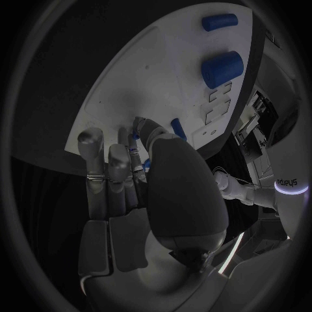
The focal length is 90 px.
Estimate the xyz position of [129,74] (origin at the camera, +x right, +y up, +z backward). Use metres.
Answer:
(-0.024, 0.065, -0.072)

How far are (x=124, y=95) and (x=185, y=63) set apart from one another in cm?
8.4

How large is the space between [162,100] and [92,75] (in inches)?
3.77

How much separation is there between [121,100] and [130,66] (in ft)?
0.113

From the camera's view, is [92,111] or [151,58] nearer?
[151,58]

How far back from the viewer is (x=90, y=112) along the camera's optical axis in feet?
0.283

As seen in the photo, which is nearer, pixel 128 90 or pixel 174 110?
pixel 128 90

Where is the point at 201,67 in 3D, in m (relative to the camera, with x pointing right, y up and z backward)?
(0.067, 0.101, -0.089)

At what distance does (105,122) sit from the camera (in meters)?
0.108

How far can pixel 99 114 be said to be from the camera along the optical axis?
0.307ft

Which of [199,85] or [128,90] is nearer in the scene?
[128,90]

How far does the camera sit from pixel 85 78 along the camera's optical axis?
0.070 meters

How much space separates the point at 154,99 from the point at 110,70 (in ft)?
0.204

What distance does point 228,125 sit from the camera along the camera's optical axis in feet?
0.930

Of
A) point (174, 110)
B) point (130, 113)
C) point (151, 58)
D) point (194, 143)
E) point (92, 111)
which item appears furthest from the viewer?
point (194, 143)

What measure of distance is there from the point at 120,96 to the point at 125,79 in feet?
0.059

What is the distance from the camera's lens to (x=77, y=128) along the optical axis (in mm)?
107

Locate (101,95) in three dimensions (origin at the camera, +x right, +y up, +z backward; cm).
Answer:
(-5.7, 5.3, -7.7)

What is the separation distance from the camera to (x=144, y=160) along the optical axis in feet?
0.899

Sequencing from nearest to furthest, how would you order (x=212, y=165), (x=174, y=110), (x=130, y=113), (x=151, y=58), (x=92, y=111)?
(x=151, y=58) < (x=92, y=111) < (x=130, y=113) < (x=174, y=110) < (x=212, y=165)

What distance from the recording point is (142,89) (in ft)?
0.295

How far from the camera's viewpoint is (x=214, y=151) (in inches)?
21.02

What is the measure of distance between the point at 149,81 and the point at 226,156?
61.93 inches
